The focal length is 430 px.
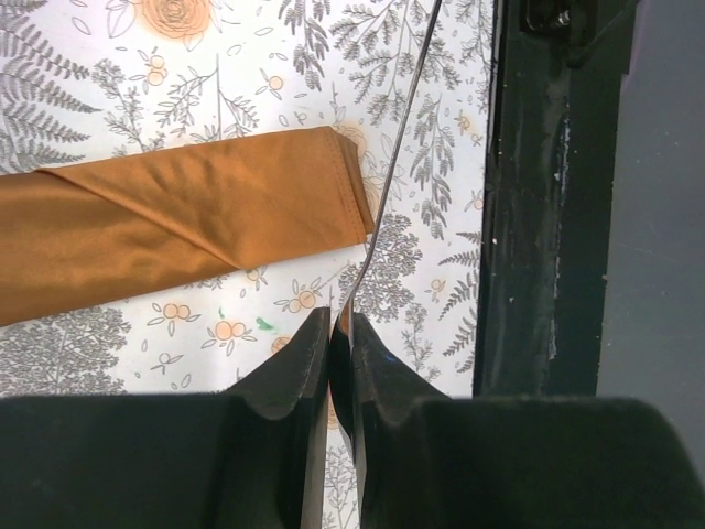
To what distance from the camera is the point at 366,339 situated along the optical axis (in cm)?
11.3

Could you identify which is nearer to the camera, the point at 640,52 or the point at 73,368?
the point at 73,368

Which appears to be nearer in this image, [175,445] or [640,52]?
[175,445]

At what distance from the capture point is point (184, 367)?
28.8 centimetres

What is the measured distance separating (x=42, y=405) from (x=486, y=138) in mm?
357

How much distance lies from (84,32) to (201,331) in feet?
0.65

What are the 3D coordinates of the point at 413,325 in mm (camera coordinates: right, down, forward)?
(54, 44, 333)

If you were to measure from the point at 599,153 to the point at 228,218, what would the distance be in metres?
0.32

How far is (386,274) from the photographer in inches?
12.78

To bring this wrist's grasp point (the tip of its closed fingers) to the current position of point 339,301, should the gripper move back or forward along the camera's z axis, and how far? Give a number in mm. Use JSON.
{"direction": "forward", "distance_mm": 166}

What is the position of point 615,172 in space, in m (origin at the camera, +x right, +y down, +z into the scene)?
(0.242, -0.086, 0.381)

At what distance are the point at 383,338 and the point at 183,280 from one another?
14.9 centimetres

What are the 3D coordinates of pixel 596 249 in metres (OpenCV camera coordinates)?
(0.223, -0.017, 0.379)

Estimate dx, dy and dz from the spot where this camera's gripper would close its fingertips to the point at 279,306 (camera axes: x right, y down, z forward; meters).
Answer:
(-0.044, 0.009, 0.154)

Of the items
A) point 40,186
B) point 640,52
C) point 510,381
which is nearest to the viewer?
point 40,186

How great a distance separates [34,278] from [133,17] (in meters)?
0.17

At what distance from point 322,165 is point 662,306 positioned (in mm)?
355

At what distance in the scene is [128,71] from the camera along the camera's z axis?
270 mm

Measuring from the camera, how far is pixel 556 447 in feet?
0.10

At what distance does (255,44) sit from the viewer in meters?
0.29

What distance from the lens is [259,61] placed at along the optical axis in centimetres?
29.1

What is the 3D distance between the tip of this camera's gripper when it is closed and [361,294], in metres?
0.17

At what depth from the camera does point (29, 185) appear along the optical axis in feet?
0.78

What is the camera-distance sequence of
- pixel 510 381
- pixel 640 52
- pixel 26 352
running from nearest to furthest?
pixel 26 352 → pixel 510 381 → pixel 640 52

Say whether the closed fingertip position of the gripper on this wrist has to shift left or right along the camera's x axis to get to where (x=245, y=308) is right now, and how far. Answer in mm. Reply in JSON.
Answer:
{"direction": "left", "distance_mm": 66}

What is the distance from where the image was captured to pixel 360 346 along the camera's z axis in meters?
0.11
